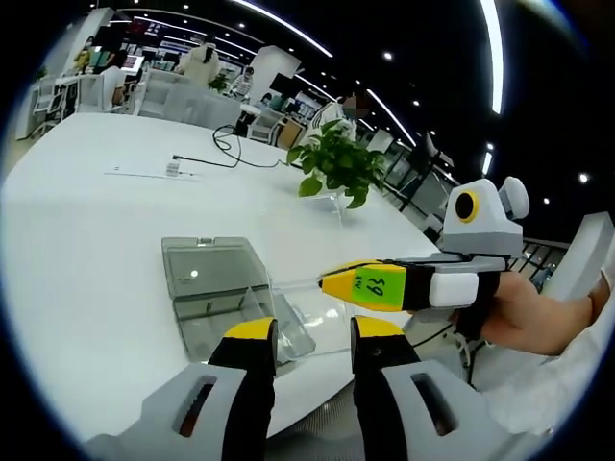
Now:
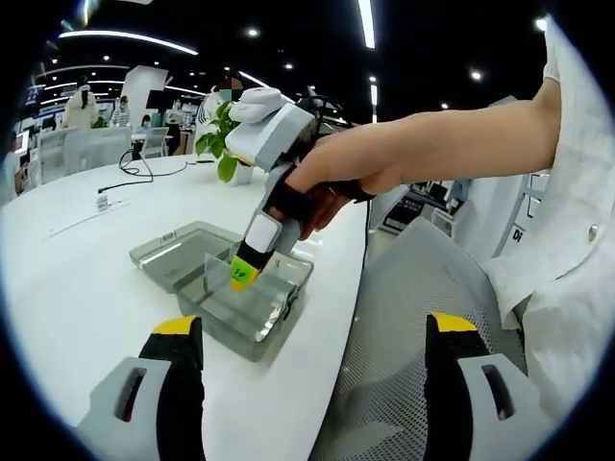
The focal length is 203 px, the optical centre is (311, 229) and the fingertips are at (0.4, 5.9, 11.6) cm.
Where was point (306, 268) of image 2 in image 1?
[311, 345]
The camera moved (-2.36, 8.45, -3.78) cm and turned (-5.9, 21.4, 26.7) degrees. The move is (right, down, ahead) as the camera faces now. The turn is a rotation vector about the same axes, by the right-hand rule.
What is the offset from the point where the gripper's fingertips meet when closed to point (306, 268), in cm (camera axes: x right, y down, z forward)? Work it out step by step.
Same point in image 1: (311, 345)
Lens distortion: too large to triangulate
Depth ~ 29.1 cm
Right of the camera ~ -0.9 cm
Down from the camera ~ 5.7 cm
Offset = (right, down, depth) - fingertips = (-0.9, 5.7, 29.1) - (0.4, 5.9, 11.6) = (-1.3, -0.2, 17.5) cm
Would the fingertips close on that exact spot? no
